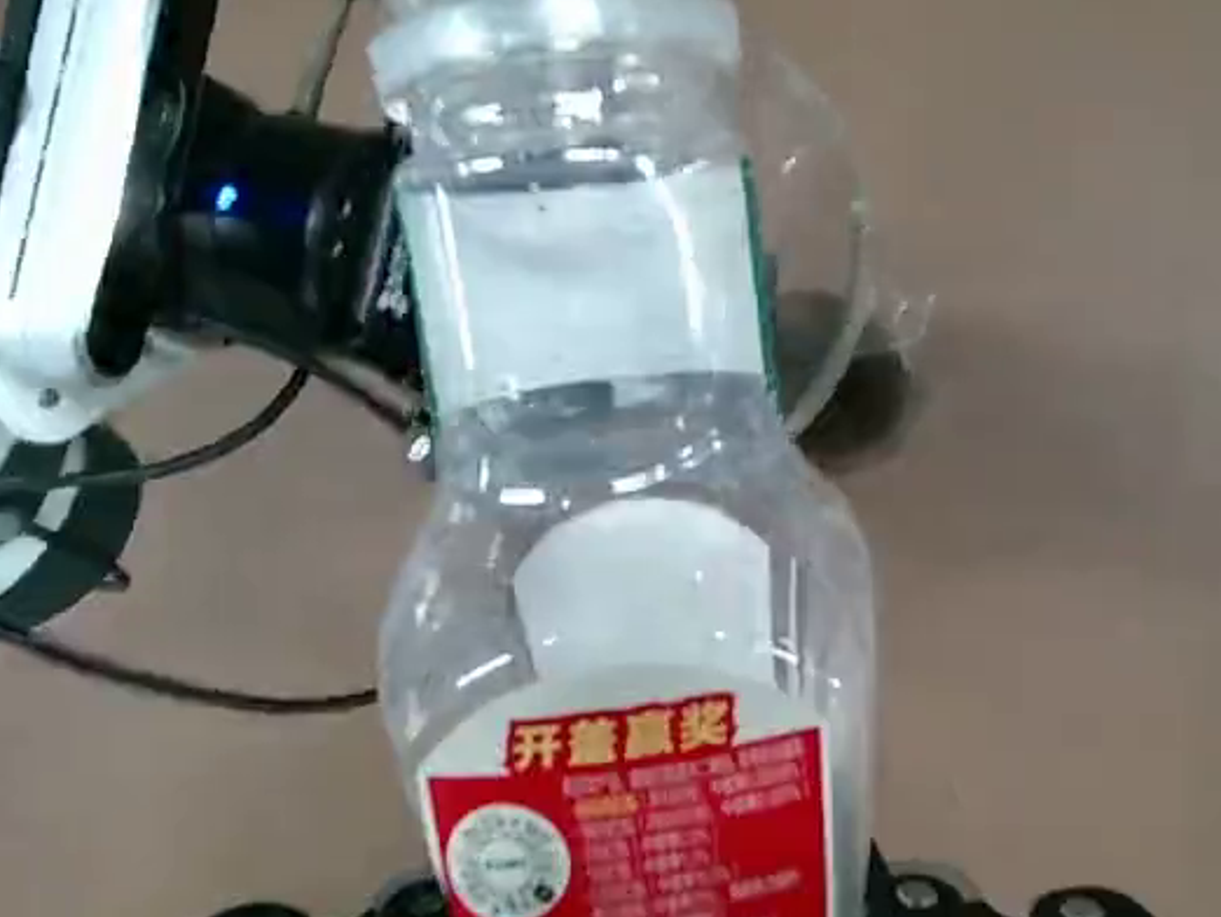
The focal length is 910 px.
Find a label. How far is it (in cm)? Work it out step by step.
Pixel: (632, 862)
Opposite edges: (437, 869), (825, 860)
Span in pixels = √((825 − 437)² + (869 − 860)²) = 388 px
Real span ≈ 3.9 cm
Distance from the camera = focal length × real span / span in pixels = 910 × 3.9 / 388 = 9.1 cm
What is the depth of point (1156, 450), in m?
0.529
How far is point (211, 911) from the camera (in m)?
0.703
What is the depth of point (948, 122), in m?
0.557
